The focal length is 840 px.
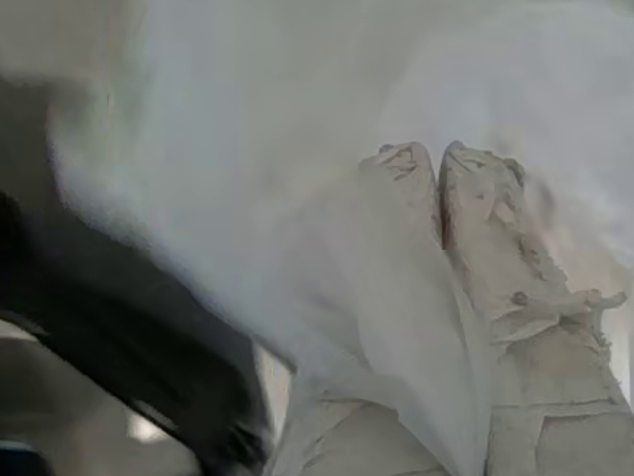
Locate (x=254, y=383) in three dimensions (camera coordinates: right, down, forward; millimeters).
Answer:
(-60, 139, 809)

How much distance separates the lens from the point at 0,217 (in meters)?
0.742

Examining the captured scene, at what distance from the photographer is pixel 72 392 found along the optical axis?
54.8cm

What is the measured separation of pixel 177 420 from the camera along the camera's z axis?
580mm

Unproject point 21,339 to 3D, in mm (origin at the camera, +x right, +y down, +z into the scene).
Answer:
(-182, 62, 529)

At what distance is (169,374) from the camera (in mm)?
626

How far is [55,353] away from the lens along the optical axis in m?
0.535

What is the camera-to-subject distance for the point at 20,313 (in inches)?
20.89

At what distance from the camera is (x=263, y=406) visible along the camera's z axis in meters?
0.805

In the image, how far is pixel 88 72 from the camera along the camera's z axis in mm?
717

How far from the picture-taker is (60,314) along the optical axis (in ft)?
1.832

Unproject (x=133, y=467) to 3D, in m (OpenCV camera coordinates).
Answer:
(-0.123, 0.155, 0.576)
